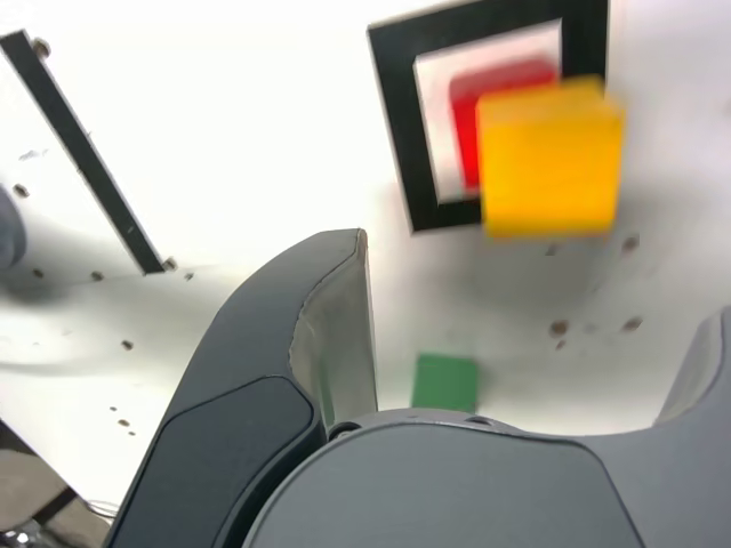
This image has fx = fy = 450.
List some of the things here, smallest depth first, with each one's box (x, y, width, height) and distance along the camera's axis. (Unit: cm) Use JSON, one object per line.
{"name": "yellow block", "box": [476, 76, 148, 160], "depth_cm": 13.3}
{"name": "red block", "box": [449, 58, 110, 132], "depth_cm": 17.4}
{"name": "green block", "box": [411, 354, 66, 59], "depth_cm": 28.5}

